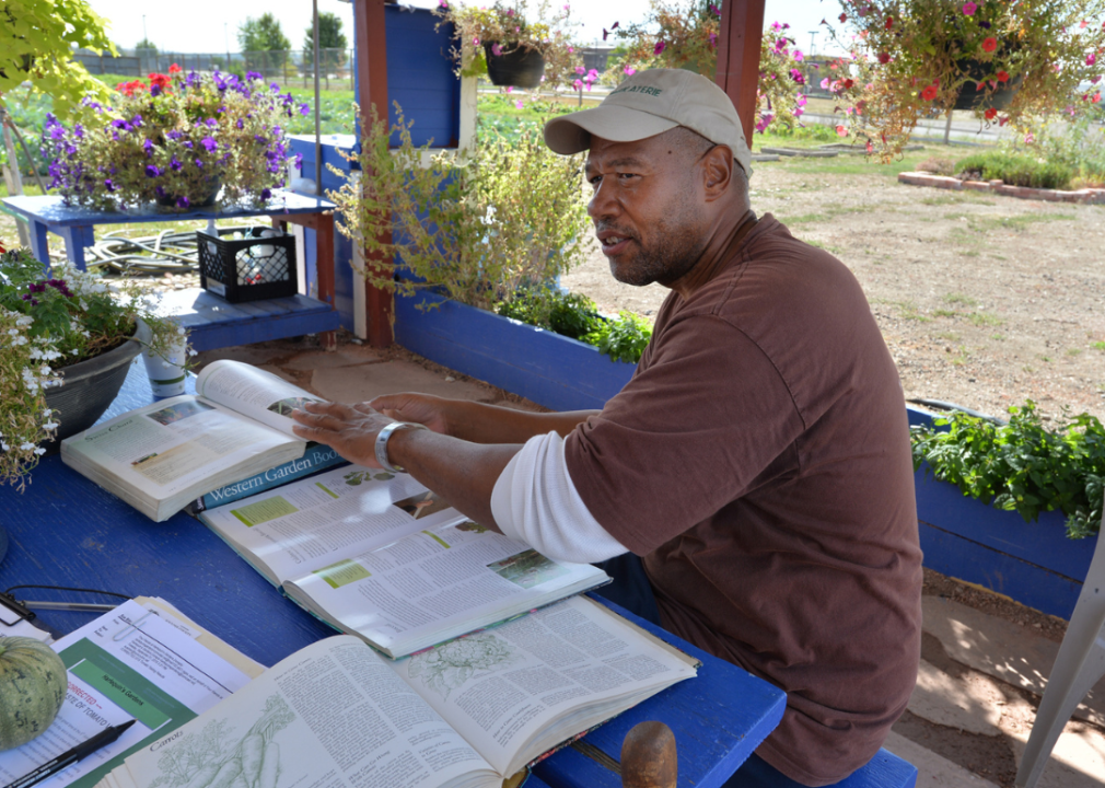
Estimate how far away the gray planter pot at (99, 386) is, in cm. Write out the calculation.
Opposite edges: (46, 402), (141, 349)
True span ≈ 21.1 cm
Span in the image = √((141 - 46)² + (402 - 349)²) = 109 px
Focal length ≈ 810 px
Depth = focal length × true span / span in the image = 810 × 21.1 / 109 = 156.8 cm
